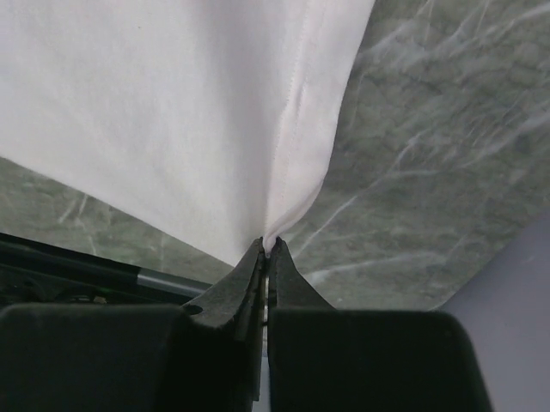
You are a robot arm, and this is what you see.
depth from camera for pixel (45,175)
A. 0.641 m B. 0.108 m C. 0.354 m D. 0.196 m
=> D
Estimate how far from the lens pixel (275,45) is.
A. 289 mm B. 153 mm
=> B
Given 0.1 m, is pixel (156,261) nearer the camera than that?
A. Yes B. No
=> B
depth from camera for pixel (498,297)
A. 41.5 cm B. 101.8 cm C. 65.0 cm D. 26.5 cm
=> D
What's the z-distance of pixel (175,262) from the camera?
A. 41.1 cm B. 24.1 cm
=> B
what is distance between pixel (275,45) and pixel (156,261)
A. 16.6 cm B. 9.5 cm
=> A
